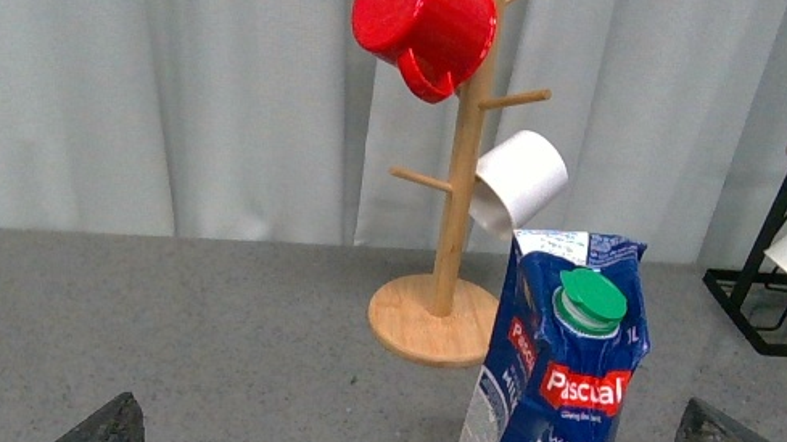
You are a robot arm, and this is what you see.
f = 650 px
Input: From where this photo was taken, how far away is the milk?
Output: 29.1 centimetres
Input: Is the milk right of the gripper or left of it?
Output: right
